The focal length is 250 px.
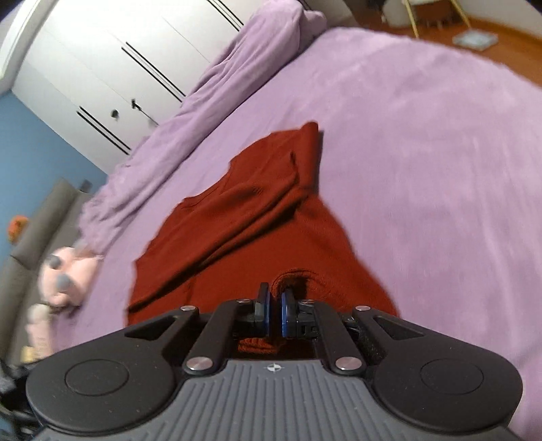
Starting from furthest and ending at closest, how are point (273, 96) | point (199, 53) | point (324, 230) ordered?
1. point (199, 53)
2. point (273, 96)
3. point (324, 230)

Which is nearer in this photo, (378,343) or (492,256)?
(378,343)

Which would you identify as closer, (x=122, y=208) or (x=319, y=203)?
(x=319, y=203)

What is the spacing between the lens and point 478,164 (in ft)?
0.50

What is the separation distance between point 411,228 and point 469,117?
145 mm

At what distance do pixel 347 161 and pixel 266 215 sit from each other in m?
0.11

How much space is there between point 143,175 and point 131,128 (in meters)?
1.59

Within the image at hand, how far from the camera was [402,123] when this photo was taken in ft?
0.79

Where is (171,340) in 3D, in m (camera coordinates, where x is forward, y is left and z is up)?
(0.067, 0.031, -0.033)

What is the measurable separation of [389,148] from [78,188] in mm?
2594

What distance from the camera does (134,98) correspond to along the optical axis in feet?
5.82

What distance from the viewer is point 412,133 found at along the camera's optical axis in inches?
8.76

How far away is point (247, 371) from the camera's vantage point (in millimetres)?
55

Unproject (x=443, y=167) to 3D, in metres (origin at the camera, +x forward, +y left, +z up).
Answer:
(0.178, -0.144, 0.055)

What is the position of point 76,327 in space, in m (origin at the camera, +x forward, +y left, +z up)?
(0.779, 0.852, -0.411)

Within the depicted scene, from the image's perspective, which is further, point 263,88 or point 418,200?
point 263,88

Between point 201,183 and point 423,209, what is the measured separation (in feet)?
1.60

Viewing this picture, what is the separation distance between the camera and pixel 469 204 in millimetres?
147

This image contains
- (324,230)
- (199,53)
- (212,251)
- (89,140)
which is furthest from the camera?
(89,140)

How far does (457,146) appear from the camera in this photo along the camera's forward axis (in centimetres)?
17.6

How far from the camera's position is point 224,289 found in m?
0.28

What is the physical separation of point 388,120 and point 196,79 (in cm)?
206.9

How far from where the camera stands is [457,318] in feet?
0.40
